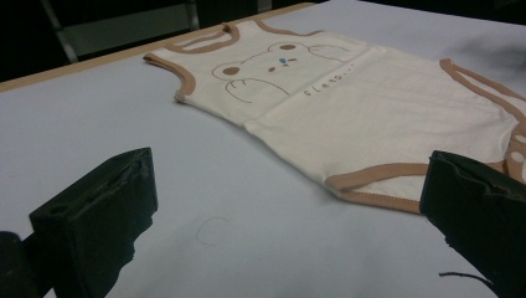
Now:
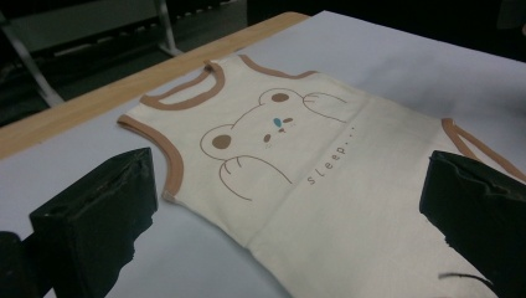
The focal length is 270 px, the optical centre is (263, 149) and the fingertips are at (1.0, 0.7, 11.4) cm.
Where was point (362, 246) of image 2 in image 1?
[349, 131]
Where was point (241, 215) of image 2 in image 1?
[241, 109]
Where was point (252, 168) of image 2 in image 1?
[255, 85]
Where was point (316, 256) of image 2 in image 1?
[306, 134]
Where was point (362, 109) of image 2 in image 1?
[363, 54]
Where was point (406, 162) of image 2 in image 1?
[400, 85]
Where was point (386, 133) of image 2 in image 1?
[383, 68]
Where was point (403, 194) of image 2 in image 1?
[394, 103]
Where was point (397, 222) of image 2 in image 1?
[384, 119]
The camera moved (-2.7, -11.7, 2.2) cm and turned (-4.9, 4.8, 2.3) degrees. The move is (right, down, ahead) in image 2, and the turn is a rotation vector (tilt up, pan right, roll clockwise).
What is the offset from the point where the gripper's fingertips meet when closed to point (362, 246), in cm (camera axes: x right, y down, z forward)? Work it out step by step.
Match in image 1: (349, 131)
Lens distortion: small
With the camera's turn undone = (349, 131) rotated by (4.9, -4.8, -2.3) degrees = (324, 105)
Parallax in y = 105 - 246 = -141 px
Pixels from centre = 105 - 149 = -44 px
Depth = (focal length * move down - pixels from centre * move ahead) / parallax = (270 * (-11.7) - (-44) * 2.2) / (-141) = (-3159 - (-96.8)) / (-141) = -3062.2 / (-141) = 21.7 cm
Right of the camera ≈ 8.1 cm
Down from the camera ≈ 7.9 cm
From the fingertips = (right, down, depth) - fingertips = (8.1, 7.9, 21.7) - (1.0, 0.7, 11.4) = (7.1, 7.2, 10.3) cm
Between the fingers? no
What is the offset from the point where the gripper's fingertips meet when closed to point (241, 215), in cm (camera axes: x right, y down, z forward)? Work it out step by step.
Match in image 1: (241, 109)
Lens distortion: small
With the camera's turn undone = (241, 109) rotated by (4.9, -4.8, -2.3) degrees = (215, 86)
Parallax in y = 86 - 215 = -129 px
Pixels from centre = 86 - 149 = -63 px
Depth = (focal length * move down - pixels from centre * move ahead) / parallax = (270 * (-11.7) - (-63) * 2.2) / (-129) = (-3159 - (-138.6)) / (-129) = -3020.4 / (-129) = 23.4 cm
Right of the camera = (x - centre x) * depth / focal length = (241 - 263) * 23.4 / 270 = -1.9 cm
Down from the camera = (y - centre y) * depth / focal length = (215 - 149) * 23.4 / 270 = 5.7 cm
From the fingertips = (right, down, depth) - fingertips = (-1.9, 5.7, 23.4) - (1.0, 0.7, 11.4) = (-2.9, 5.0, 12.0) cm
Between the fingers? no
